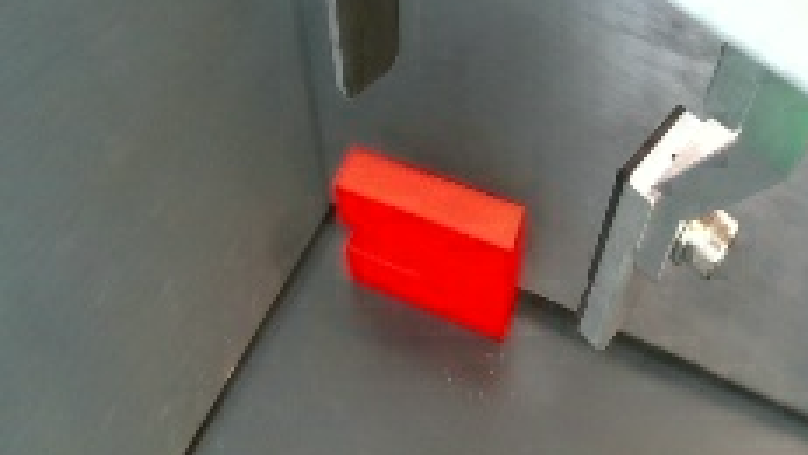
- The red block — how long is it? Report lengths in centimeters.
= 10.4
